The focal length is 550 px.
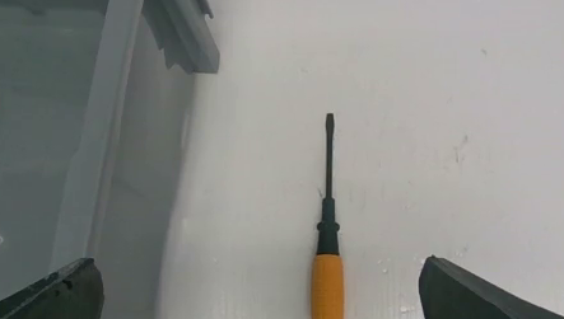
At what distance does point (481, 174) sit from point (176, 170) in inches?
8.57

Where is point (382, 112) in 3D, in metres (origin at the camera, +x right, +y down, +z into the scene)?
(0.073, -0.034, 0.410)

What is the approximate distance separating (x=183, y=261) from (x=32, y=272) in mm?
115

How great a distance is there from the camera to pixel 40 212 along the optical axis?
1.336ft

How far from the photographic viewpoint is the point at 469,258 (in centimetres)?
37.6

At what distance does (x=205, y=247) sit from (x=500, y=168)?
21.7 centimetres

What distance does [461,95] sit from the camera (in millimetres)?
409

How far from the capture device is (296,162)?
0.404 metres

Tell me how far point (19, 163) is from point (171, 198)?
0.425 feet

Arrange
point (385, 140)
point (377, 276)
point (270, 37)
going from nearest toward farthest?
point (377, 276) < point (385, 140) < point (270, 37)

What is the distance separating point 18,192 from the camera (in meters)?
0.413

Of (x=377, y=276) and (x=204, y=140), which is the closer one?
(x=377, y=276)

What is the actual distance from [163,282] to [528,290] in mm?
252

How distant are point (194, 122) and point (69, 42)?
12.6cm

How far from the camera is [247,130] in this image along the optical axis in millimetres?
414

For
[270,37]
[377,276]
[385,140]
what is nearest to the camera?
[377,276]

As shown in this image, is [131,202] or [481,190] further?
[481,190]

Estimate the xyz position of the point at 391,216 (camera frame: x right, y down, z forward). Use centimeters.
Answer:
(7.7, 4.1, 38.8)

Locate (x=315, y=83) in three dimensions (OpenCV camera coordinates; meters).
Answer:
(0.024, -0.056, 0.420)

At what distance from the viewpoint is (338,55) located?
0.425 m

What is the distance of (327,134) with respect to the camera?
40.7 cm

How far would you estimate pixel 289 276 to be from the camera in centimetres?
38.2

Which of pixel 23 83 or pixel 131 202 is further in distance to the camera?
pixel 23 83
